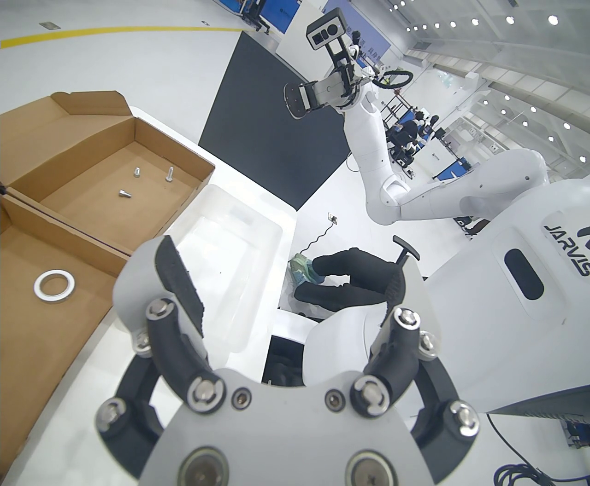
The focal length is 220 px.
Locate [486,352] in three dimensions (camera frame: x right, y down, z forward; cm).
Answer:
(25.3, 13.6, 26.3)

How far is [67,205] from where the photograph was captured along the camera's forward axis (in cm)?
38.0

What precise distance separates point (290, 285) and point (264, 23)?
6734mm

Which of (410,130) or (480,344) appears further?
(410,130)

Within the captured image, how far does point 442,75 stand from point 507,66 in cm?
153.5

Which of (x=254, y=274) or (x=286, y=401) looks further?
(x=254, y=274)

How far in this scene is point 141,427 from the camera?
62 mm

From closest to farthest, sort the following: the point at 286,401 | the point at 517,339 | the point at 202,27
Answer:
the point at 286,401
the point at 517,339
the point at 202,27

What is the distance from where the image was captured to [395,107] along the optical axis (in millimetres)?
5570

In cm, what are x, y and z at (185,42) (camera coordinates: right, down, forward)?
(-131.2, -262.6, 265.3)

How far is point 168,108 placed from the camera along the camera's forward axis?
1.818m

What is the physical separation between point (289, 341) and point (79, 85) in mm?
2167

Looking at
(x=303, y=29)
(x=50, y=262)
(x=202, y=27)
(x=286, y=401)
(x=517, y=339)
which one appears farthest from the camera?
(x=202, y=27)

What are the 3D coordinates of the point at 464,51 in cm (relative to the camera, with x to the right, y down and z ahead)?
(480.6, -527.9, 537.4)

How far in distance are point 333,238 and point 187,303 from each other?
2185 mm

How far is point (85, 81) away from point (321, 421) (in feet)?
7.748

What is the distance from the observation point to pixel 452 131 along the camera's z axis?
5.917 m

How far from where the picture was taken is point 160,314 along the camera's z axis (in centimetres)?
7.8

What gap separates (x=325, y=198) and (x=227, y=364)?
7.772 feet

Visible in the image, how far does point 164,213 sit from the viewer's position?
484 mm

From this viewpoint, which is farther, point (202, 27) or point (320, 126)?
point (202, 27)

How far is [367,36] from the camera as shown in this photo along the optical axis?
18.656 ft

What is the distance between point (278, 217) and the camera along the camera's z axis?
701 mm
